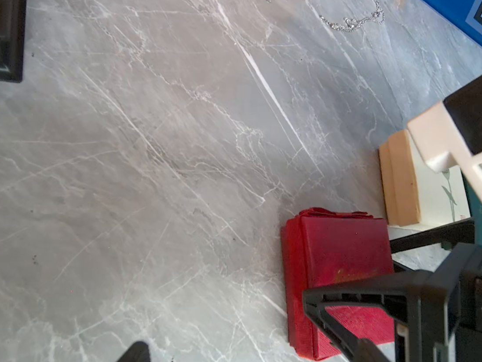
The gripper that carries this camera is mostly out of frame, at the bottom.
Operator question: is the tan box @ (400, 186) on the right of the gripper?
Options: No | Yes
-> Yes
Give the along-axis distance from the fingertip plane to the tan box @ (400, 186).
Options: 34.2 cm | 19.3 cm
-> 19.3 cm
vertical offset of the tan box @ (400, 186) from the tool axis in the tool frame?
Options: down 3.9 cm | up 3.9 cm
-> down 3.9 cm
